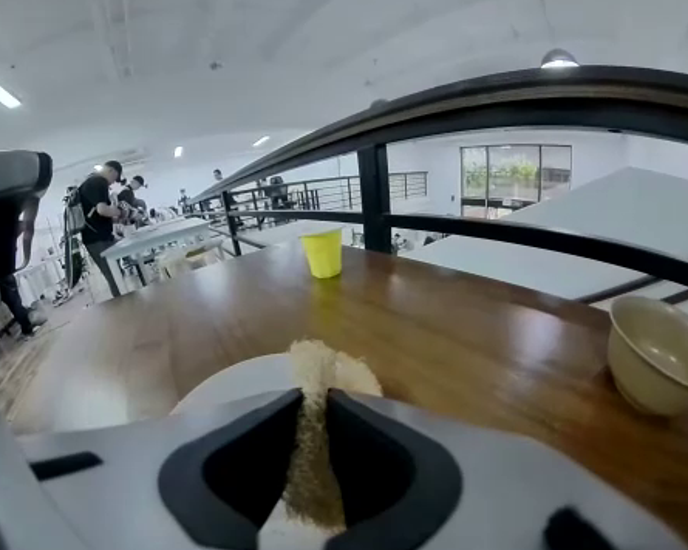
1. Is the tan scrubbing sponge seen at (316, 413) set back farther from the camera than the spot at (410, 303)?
no
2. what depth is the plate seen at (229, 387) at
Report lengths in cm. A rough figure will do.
~16 centimetres
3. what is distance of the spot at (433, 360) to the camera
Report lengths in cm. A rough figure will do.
~18 centimetres
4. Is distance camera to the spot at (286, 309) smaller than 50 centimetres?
yes
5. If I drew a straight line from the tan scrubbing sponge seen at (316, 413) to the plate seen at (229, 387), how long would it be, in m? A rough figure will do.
~0.10 metres
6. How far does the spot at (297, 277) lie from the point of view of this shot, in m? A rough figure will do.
~0.38 metres
